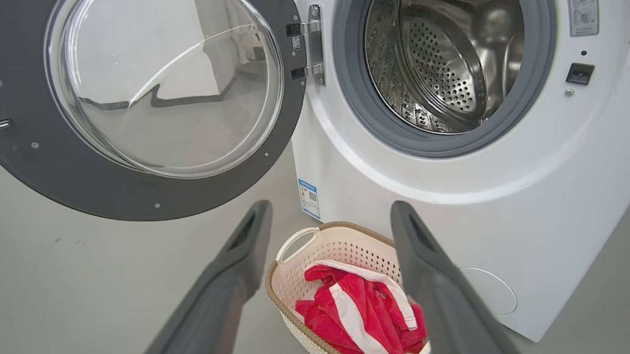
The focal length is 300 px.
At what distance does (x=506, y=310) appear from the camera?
0.52m

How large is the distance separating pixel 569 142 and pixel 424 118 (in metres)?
0.44

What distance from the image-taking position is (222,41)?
0.45 metres

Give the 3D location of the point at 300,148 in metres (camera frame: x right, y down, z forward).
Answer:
(-0.035, -0.070, 0.728)

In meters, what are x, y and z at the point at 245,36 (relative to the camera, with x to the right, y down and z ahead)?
(-0.108, -0.218, 0.473)

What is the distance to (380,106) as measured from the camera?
2.014 feet

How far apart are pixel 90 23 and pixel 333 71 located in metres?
0.37

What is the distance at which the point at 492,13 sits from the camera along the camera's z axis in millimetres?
641

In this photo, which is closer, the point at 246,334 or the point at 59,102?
the point at 59,102

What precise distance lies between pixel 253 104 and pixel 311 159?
23.6 centimetres

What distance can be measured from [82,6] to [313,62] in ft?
1.16

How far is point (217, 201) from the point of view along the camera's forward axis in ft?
1.81

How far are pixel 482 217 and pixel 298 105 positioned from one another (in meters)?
0.38

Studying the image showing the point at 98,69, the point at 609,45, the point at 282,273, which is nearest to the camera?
the point at 609,45

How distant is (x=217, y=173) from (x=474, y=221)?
44.1 cm

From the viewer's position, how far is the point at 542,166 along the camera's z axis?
38.9 cm

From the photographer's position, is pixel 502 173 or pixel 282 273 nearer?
pixel 502 173

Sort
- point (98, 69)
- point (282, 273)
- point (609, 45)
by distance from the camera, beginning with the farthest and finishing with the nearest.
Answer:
point (282, 273), point (98, 69), point (609, 45)

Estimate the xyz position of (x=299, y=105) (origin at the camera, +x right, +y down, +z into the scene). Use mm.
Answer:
(-30, -138, 584)

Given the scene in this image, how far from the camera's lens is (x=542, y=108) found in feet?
1.20

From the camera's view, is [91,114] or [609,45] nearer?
[609,45]

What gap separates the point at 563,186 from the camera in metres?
0.37

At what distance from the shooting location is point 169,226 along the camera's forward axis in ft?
3.01
